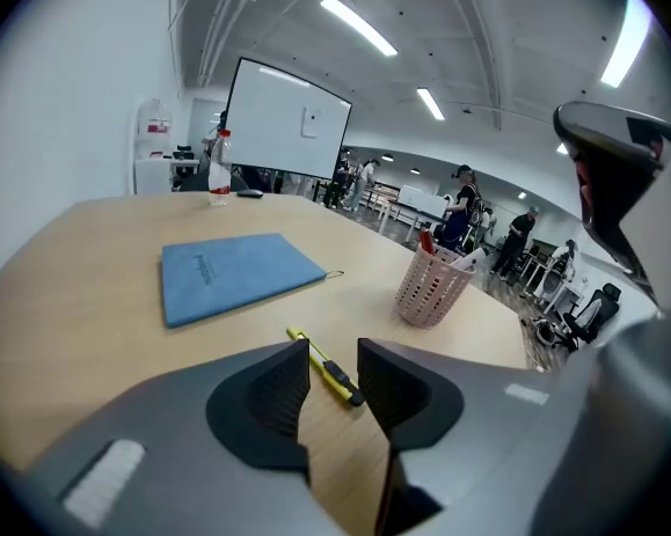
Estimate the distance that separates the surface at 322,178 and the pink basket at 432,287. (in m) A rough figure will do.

1.81m

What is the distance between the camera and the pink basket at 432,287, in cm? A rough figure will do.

20cm

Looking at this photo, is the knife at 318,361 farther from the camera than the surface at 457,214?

no

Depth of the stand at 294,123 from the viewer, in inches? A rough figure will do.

47in

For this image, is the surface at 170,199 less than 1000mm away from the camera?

yes

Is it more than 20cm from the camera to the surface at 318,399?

no

